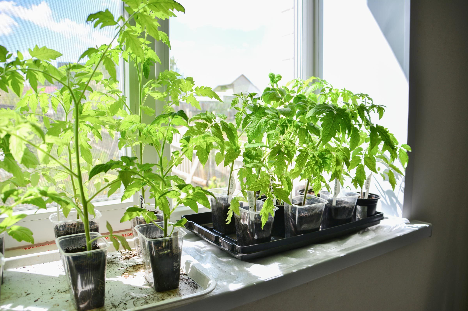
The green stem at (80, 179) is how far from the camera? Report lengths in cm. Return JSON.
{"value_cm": 56.4}
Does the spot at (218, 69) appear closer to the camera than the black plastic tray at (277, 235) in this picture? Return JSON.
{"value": false}
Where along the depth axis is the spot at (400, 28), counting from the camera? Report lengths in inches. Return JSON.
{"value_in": 40.0}
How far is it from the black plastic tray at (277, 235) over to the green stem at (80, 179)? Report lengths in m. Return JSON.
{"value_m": 0.485}
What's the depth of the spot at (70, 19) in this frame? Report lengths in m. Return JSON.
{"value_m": 0.832}
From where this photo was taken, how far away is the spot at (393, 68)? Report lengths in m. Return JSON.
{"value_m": 1.038}
